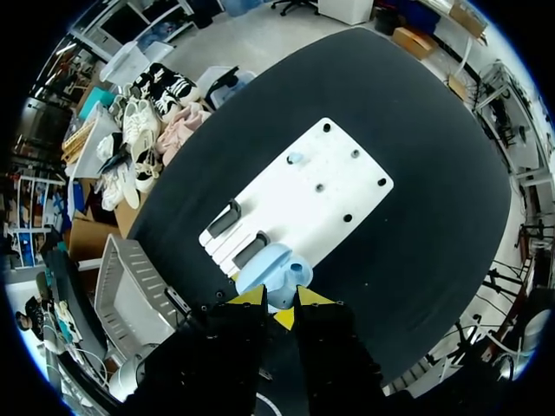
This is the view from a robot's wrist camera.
checking depth order, the case at pixel x=264, y=268 or the spot at pixel x=346, y=222 nearer the camera? Return JSON. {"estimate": "case at pixel x=264, y=268"}
Find the distance between the spot at pixel x=375, y=352 and the camera. I need it in centimetres. Return JSON. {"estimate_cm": 25.0}
Estimate the true distance between the spot at pixel x=346, y=222 and the case at pixel x=264, y=268. I need it in centimetres. Return JSON. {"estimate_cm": 18.3}
Distance of the spot at pixel x=233, y=107 relative to the spot at pixel x=375, y=352 in centimetres? Return JSON. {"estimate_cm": 55.1}
